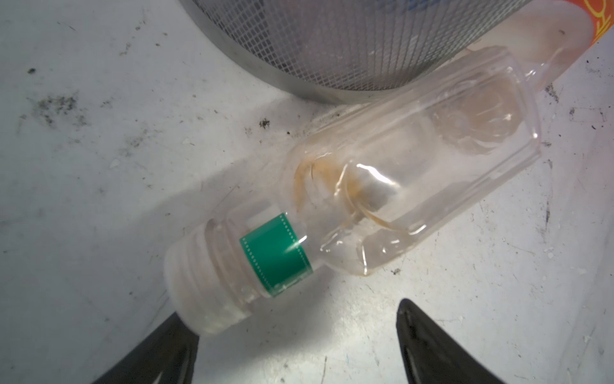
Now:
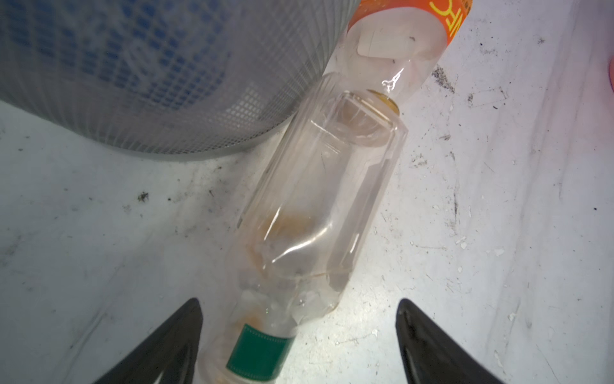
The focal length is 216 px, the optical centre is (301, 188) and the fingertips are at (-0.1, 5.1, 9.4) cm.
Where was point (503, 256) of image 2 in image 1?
[585, 276]
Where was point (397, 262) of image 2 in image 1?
[488, 255]
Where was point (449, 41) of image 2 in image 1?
[591, 44]
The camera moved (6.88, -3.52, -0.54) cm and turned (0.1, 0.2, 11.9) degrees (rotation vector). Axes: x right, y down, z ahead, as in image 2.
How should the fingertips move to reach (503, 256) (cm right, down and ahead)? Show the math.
Same point in image 1: (585, 276)
Lens distortion: small
Without the rotation = (585, 276) rotated by (-0.1, -0.2, -11.9) degrees = (595, 216)
Disparity in x = 595 - 503 = 92 px
Pixels from centre = 595 - 301 = 294 px
Depth = (focal length * move right - pixels from centre * move ahead) / disparity = (216 * 6.88 - 294 * (-0.54)) / 92 = (1486.08 - (-158.76)) / 92 = 1644.84 / 92 = 17.9 cm
Right of the camera: about 16.8 cm
Down from the camera: about 5.3 cm
From the fingertips = (right, down, depth) - fingertips = (16.8, 5.3, 17.9) - (-0.1, 5.1, 9.4) = (16.9, 0.2, 8.5) cm
Would the fingertips close on that exact spot? no
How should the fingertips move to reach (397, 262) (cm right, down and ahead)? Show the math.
Same point in image 1: (488, 255)
Lens distortion: small
Without the rotation = (488, 255) rotated by (-0.1, -0.2, -11.9) degrees = (497, 215)
Disparity in x = 497 - 397 = 100 px
Pixels from centre = 497 - 301 = 196 px
Depth = (focal length * move right - pixels from centre * move ahead) / disparity = (216 * 6.88 - 196 * (-0.54)) / 100 = (1486.08 - (-105.84)) / 100 = 1591.92 / 100 = 15.9 cm
Right of the camera: about 7.1 cm
Down from the camera: about 5.1 cm
From the fingertips = (right, down, depth) - fingertips = (7.1, 5.1, 15.9) - (-0.1, 5.1, 9.4) = (7.2, 0.0, 6.5) cm
Would the fingertips close on that exact spot? no
